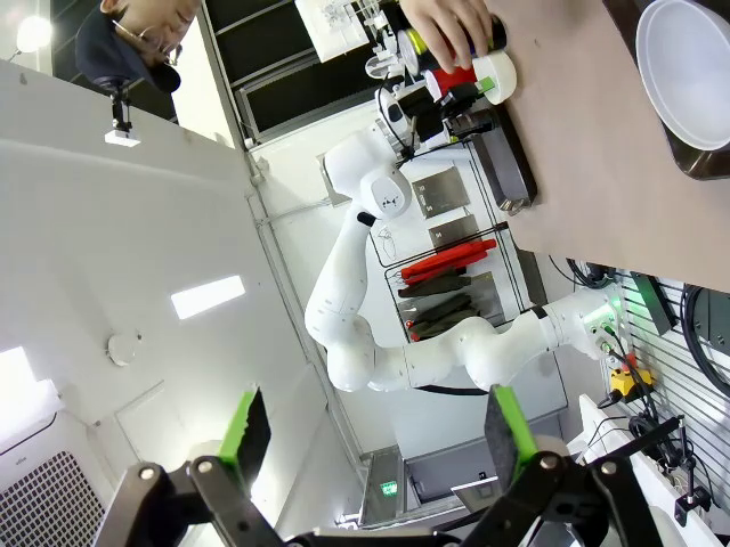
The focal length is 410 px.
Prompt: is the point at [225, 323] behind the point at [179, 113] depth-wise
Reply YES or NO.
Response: NO

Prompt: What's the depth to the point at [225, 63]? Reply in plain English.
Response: Seen from the camera, the point at [225, 63] lies at a depth of 3.73 m.

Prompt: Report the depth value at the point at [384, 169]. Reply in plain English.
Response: The camera is separated from the point at [384, 169] by 0.71 m.

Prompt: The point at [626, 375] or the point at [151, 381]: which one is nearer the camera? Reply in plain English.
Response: Of the point at [626, 375] and the point at [151, 381], the camera is closer to the point at [626, 375].

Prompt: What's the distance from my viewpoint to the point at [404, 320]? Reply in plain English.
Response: The z-distance from the camera to the point at [404, 320] is 4.59 m.

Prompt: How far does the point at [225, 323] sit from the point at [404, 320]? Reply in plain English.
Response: Between the point at [404, 320] and the point at [225, 323], the distance is 2.24 m.

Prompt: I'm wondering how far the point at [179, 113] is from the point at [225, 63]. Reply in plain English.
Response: Between the point at [225, 63] and the point at [179, 113], the distance is 0.74 m.

